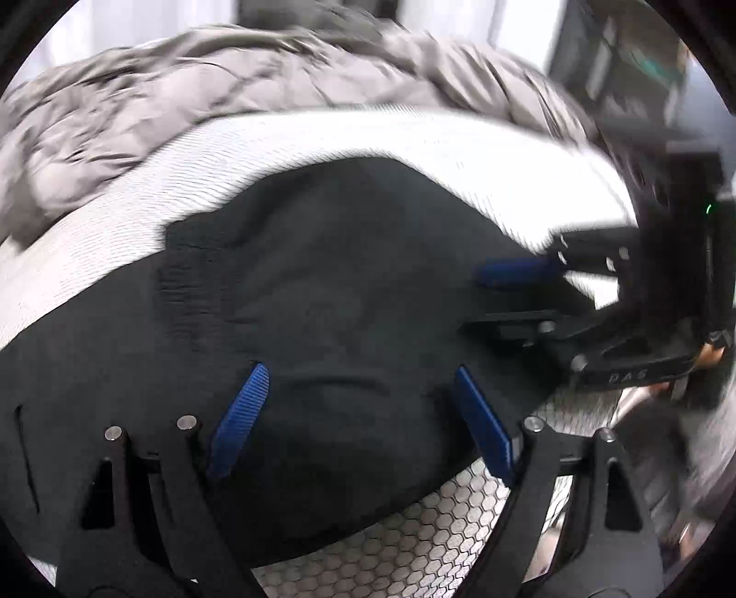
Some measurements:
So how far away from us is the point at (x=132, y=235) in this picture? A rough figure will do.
10 in
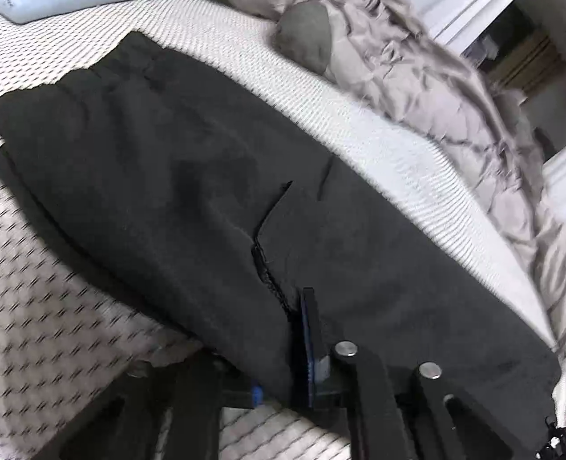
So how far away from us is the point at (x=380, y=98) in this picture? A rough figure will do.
18 in
